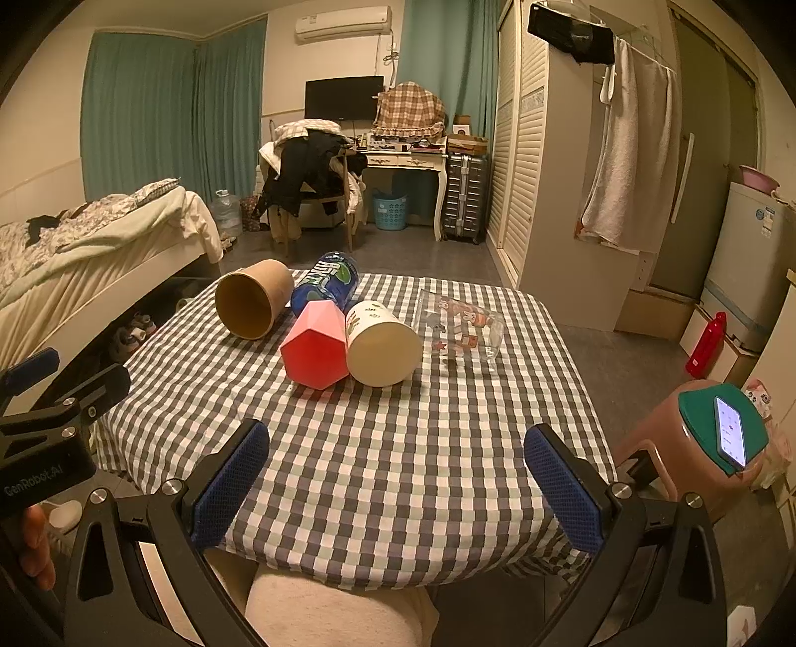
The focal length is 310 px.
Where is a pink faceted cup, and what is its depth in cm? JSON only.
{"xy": [315, 346], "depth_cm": 27.3}
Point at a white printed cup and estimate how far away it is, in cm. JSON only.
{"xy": [381, 344], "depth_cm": 28.3}
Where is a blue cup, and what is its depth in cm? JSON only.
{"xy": [326, 281], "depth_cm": 35.4}
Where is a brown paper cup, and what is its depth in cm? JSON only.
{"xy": [254, 305], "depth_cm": 40.5}
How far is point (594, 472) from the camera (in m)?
0.07
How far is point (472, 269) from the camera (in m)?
1.92
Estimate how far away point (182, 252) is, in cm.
122.8
